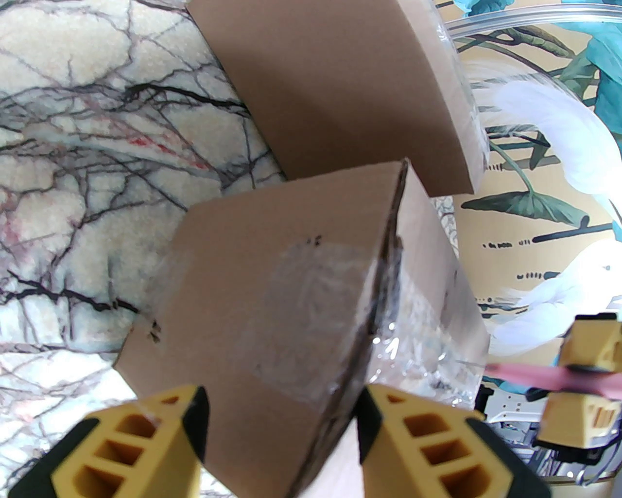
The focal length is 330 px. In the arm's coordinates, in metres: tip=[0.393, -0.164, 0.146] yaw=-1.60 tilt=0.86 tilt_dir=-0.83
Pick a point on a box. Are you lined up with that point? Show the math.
Box: pixel (344, 83)
Where the gripper would land if lowered straight down: (265, 388)
Error right in the image ≈ 0.099 m
Error up in the image ≈ 0.159 m
Image right, in the arm's axes = (cos(yaw), sin(yaw)) = (cos(-1.60), sin(-1.60)) = (-0.029, -1.000)
Image up, in the arm's axes = (-sin(yaw), cos(yaw)) = (1.000, -0.029)
Move = error right × image right + error up × image up = 0.099 × (-0.029, -1.000) + 0.159 × (1.000, -0.029) = (0.156, -0.104) m
New position = tip + move = (0.393, -0.164) + (0.156, -0.104) = (0.549, -0.268) m
Length of the move = √(0.156² + (-0.104)²) = 0.187 m
Lined up (within 0.02 m)? 0.187 ≥ 0.02, so no
